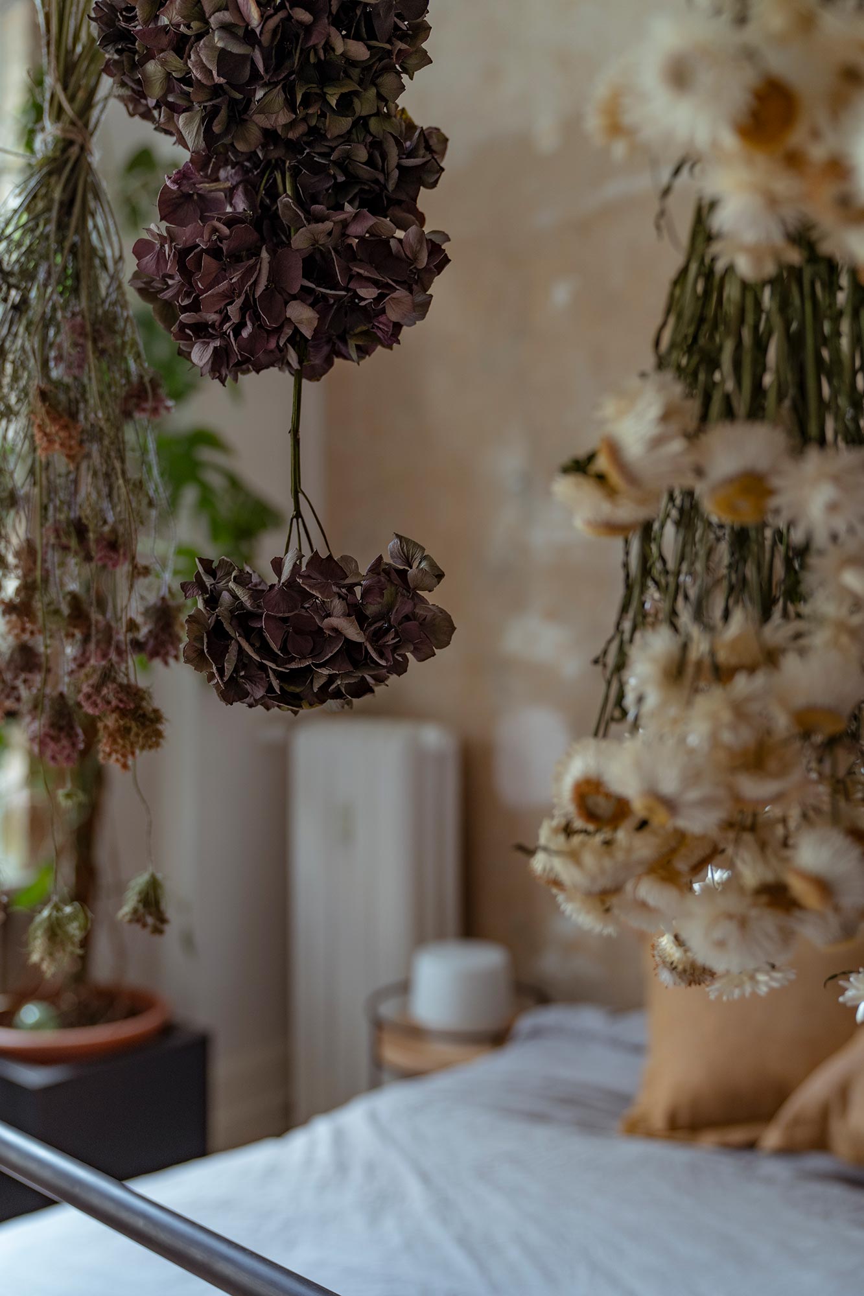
Operator: Distance between the cream strawflower bloom at (693, 83) and the dried hydrangea bunch at (286, 268) please
Robot: 27.5 centimetres.
Operator: Find the distance between the cream strawflower bloom at (693, 83) and the camera.
Robot: 66.1 centimetres.
Operator: How far is the dried hydrangea bunch at (286, 268) from me, looking through this camera?
Robot: 88.3 centimetres.
Operator: Tell me how long the dried daisy-like flower at (734, 929) is, end to end.
Robot: 4.4 centimetres.
